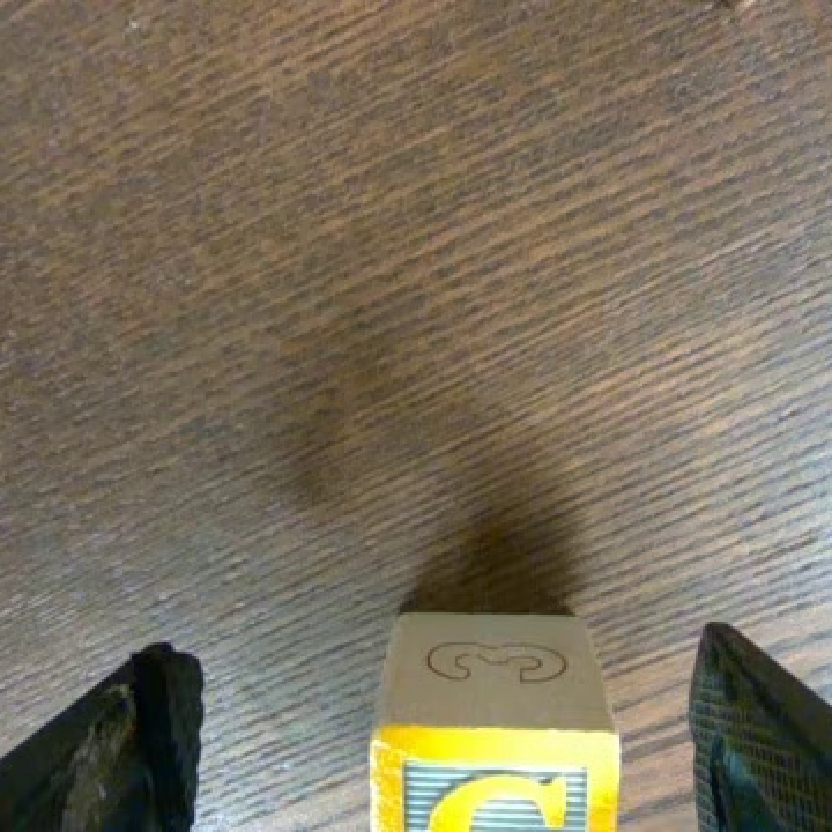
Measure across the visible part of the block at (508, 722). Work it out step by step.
Physical size ≈ 2.8 cm
Endpoints: (377, 722), (611, 722)
Apparent size = 611 - 377 = 234 px
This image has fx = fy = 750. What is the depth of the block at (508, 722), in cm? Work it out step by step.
Depth = focal length * physical size / apparent size = 750 * 2.8 / 234 = 9.0 cm
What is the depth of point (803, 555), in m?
0.11
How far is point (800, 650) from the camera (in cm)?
11.4
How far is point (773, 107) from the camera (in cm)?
9.9
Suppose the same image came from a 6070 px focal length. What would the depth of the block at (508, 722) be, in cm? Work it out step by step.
Depth = focal length * physical size / apparent size = 6070 * 2.8 / 234 = 72.6 cm
